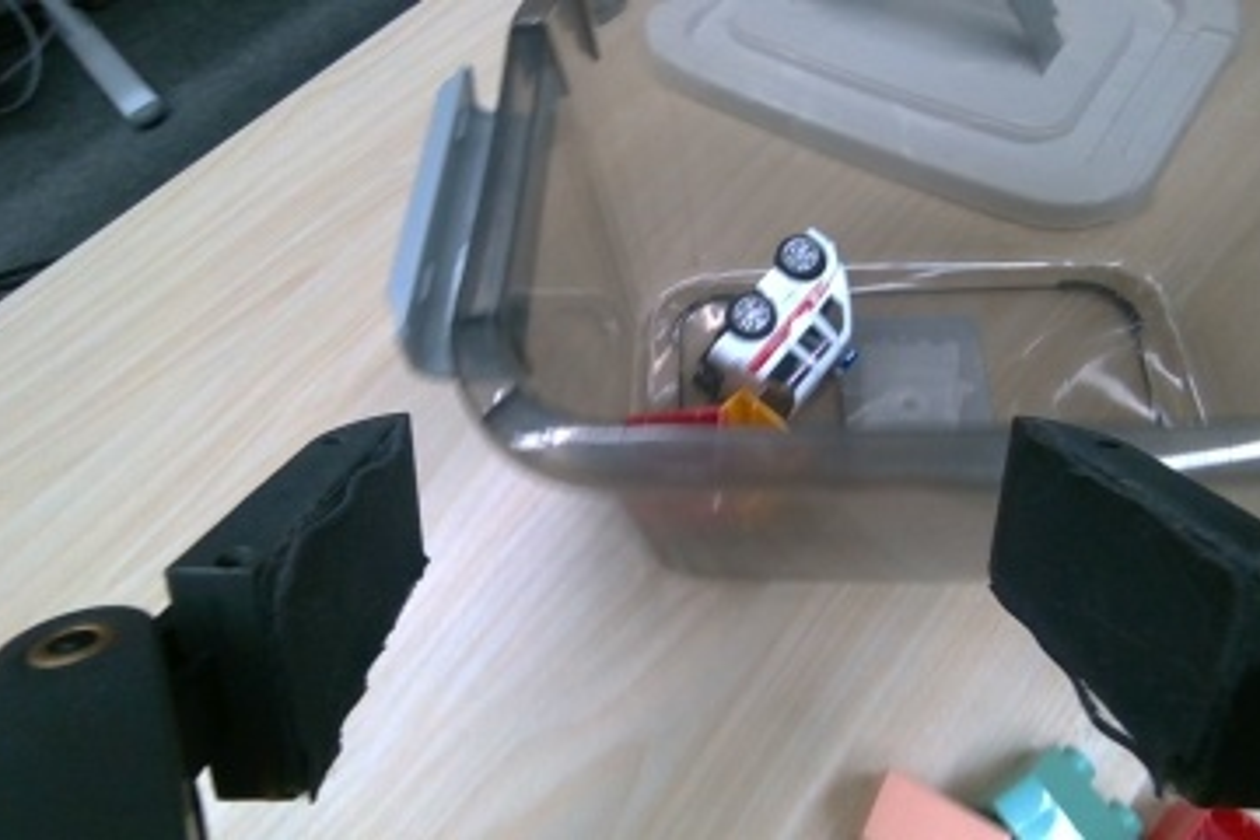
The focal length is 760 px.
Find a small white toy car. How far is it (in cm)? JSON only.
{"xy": [782, 344], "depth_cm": 24.9}
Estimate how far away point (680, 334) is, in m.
0.302
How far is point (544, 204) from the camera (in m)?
0.192
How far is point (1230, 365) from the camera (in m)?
0.267
